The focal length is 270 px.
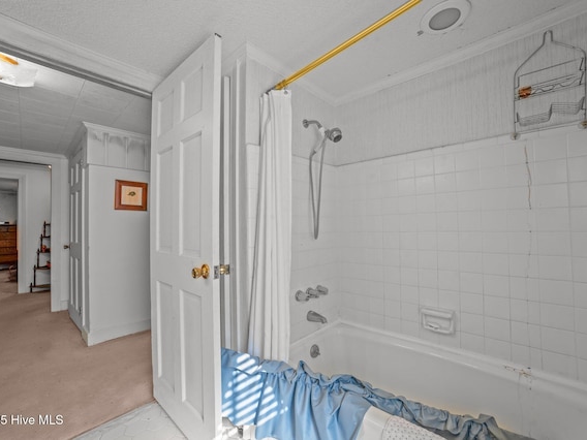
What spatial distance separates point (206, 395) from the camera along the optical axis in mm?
1221

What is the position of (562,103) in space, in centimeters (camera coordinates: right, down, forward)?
(130, -56, 126)

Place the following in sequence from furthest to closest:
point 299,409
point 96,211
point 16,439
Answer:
point 96,211, point 16,439, point 299,409

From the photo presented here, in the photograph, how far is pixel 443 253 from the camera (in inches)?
62.9

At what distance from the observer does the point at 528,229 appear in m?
1.34

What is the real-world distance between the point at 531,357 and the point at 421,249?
0.73 meters

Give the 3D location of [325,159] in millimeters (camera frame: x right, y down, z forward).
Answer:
(244, -462, 2030)

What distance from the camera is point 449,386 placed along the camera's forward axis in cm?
146

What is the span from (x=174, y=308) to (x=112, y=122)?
2033mm

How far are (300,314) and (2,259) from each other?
29.7ft

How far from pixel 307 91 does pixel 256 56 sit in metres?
0.49

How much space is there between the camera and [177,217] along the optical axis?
1.42m

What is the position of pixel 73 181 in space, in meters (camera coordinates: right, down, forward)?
(-2.52, -0.45, 3.14)

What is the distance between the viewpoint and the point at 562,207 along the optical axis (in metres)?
1.25

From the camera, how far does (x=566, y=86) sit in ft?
4.10

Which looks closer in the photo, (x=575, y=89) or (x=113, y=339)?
(x=575, y=89)

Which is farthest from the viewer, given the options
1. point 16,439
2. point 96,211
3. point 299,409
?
point 96,211

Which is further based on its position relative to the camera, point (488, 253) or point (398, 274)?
point (398, 274)

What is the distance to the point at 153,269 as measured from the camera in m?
1.64

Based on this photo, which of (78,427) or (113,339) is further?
(113,339)

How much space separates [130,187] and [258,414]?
8.43ft

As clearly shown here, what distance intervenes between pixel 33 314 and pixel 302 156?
3955 millimetres

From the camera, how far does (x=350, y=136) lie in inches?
80.7
